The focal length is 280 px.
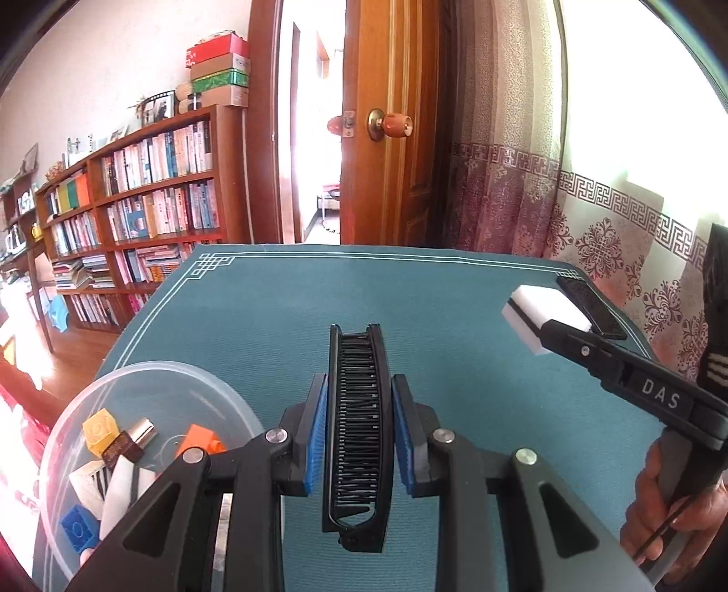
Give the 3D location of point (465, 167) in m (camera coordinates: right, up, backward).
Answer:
(0.310, 0.416, -0.691)

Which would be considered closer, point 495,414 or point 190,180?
point 495,414

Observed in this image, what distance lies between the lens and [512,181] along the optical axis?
51.5cm

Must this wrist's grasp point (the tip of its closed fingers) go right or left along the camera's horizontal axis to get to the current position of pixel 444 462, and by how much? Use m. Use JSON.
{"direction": "right", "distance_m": 0.025}

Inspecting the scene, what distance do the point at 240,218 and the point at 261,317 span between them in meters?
0.939

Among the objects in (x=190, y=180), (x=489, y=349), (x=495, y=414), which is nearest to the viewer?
(x=495, y=414)

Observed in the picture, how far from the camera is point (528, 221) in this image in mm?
525

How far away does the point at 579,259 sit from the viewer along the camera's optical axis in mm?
461

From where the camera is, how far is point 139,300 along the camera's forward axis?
117.9 centimetres

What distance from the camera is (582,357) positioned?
0.377 feet

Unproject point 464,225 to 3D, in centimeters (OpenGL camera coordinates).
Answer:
(30.0, 24.3, -72.5)

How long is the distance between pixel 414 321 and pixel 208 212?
102.9cm

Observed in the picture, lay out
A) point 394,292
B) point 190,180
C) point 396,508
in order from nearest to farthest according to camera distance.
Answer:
point 396,508
point 394,292
point 190,180

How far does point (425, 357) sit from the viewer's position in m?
0.264

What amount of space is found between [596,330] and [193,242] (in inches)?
52.41

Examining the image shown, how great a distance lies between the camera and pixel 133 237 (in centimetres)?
99.9

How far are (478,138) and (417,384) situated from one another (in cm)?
66.1

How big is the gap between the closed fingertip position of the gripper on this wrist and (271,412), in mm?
114

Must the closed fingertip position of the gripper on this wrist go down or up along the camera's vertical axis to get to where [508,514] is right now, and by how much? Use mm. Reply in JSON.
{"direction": "down", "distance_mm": 21}

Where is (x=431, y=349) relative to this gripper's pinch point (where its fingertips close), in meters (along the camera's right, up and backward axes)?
(0.073, -0.003, -0.144)

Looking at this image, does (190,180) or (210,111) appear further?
(190,180)

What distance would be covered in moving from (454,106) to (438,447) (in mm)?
992

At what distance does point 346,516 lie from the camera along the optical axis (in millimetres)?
85

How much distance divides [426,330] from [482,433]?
0.131m

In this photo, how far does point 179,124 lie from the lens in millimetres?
730

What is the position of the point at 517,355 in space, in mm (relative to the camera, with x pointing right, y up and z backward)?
(172, -48, -265)

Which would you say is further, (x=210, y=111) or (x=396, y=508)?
(x=210, y=111)
